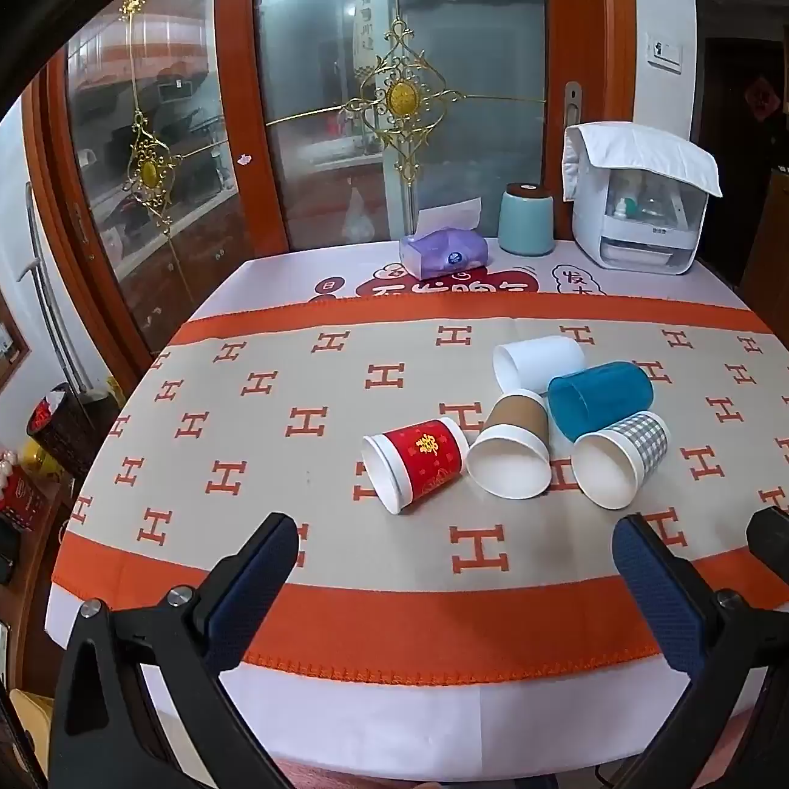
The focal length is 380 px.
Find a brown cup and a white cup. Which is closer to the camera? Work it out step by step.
Brown cup: pixel (511, 446), depth ≈ 29.8 cm
White cup: pixel (537, 362), depth ≈ 37.9 cm
Comparison: 29.8 < 37.9
Closer: brown cup
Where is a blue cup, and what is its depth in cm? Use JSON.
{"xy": [601, 399], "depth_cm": 33.7}
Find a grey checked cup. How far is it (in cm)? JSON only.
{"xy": [621, 457], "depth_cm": 29.2}
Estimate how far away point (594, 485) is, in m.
0.33
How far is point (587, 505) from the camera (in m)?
0.32
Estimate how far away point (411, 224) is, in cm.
78.0
